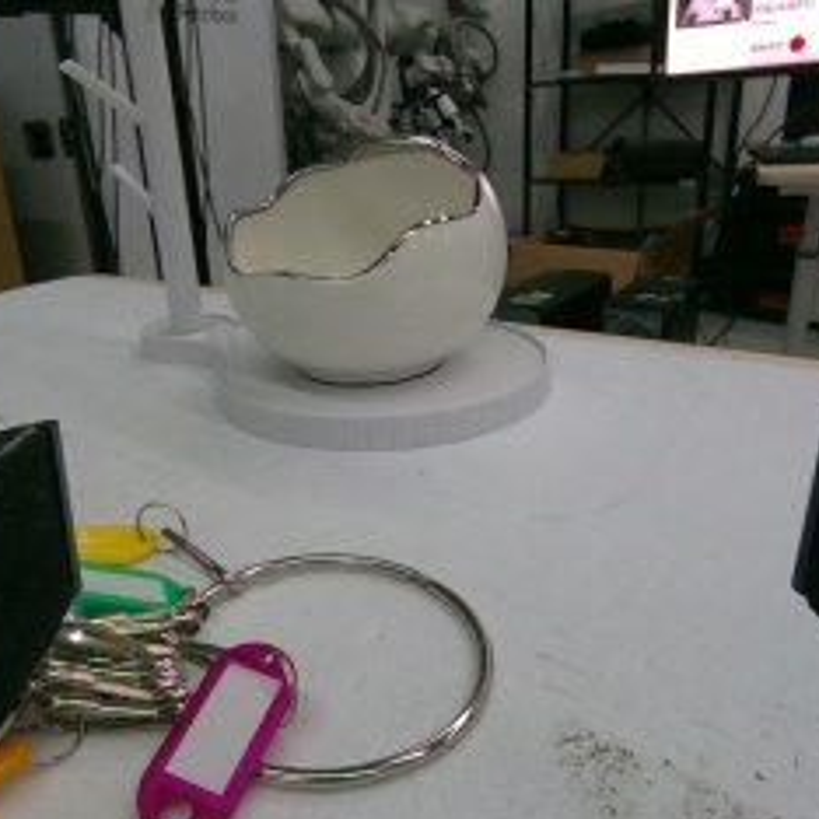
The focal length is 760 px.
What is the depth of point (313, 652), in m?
0.20
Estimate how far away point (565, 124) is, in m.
3.34
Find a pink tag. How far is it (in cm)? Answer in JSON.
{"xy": [201, 771], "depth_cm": 16.0}
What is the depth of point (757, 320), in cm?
248.3
